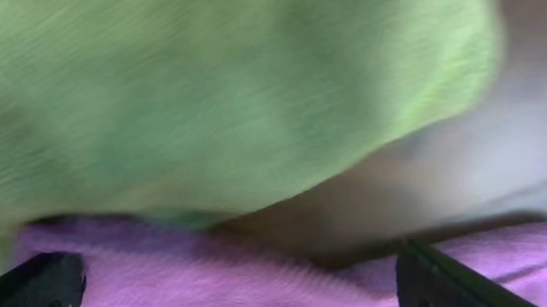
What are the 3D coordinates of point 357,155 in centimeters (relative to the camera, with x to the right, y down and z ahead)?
(2.3, 0.1, 10.8)

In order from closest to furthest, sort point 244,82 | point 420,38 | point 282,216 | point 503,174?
point 244,82
point 420,38
point 282,216
point 503,174

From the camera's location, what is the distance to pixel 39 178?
7.0cm

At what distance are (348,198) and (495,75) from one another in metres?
0.094

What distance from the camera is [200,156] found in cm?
8.4

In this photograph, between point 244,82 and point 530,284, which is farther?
point 530,284

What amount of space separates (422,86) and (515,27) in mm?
104

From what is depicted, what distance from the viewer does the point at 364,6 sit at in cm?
9.5

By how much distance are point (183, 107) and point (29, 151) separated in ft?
0.103

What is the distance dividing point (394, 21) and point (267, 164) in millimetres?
51

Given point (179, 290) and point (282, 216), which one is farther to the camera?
point (282, 216)

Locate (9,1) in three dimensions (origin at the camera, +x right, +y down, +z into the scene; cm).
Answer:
(-4.4, -2.5, 5.6)

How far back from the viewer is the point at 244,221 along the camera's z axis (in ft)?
0.485

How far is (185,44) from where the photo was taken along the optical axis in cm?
7.6

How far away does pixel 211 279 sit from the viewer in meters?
0.121

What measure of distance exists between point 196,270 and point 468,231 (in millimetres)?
144

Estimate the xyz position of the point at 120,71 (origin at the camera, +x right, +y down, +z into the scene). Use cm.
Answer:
(-3.0, -1.6, 7.0)

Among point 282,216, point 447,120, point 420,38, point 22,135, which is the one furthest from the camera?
point 447,120

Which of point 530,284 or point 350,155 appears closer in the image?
point 350,155

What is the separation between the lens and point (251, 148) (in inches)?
3.54

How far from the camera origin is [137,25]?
6.9 centimetres

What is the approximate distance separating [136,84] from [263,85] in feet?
0.098

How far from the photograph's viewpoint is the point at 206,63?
0.264ft
